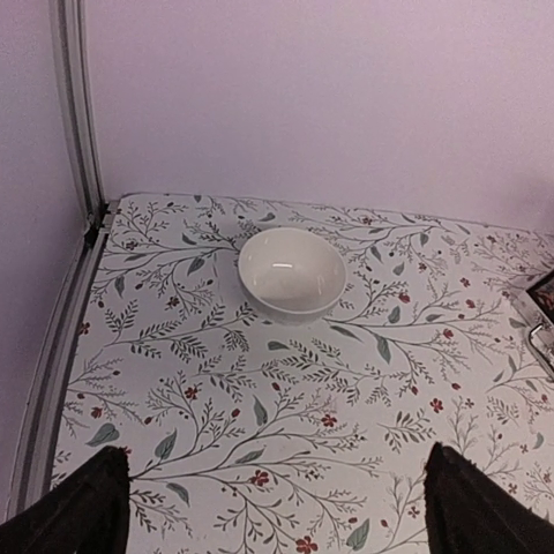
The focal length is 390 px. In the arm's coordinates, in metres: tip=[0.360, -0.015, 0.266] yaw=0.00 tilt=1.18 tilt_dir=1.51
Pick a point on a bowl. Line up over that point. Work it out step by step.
Bowl: pixel (291, 270)
Spot straight below the gripper: (230, 533)
Offset right in the image: about 0.052 m
Offset up in the image: about 0.282 m
Image right, in the arm's axes = (cos(yaw), sin(yaw)) = (cos(0.00), sin(0.00)) = (1.000, 0.000)
Image up, in the arm's axes = (-sin(yaw), cos(yaw)) = (0.000, 1.000)
Move = offset right * image right + offset up * image up = 0.052 * (1.000, 0.000) + 0.282 * (0.000, 1.000) = (0.052, 0.282) m
Target = tip + move = (0.360, -0.015) + (0.052, 0.282) = (0.412, 0.267) m
Distance to move = sqrt(0.052^2 + 0.282^2) = 0.287 m
Lined up already (within 0.02 m)? 0.287 >= 0.02, so no
